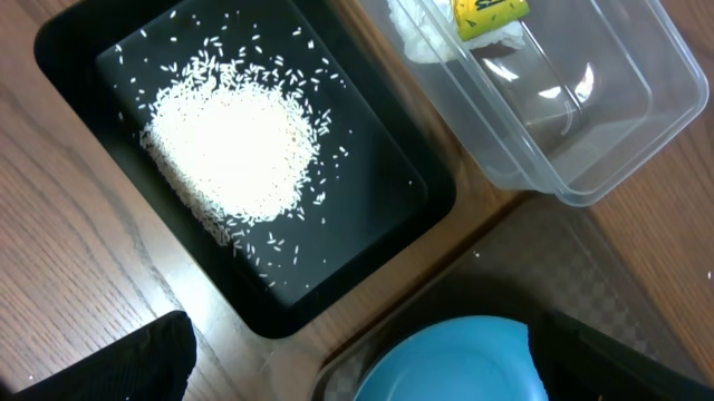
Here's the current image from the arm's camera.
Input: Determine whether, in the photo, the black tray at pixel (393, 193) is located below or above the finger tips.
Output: above
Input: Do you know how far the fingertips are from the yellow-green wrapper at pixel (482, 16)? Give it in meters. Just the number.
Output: 0.272
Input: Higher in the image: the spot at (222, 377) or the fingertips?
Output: the fingertips
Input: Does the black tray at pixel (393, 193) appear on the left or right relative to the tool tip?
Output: right
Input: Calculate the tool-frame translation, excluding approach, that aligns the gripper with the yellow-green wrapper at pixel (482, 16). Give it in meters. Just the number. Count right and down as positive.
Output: [0.095, -0.079]
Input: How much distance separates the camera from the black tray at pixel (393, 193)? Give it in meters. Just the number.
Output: 0.310
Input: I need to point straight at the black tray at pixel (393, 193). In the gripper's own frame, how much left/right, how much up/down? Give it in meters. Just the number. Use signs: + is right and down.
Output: [0.029, 0.058]
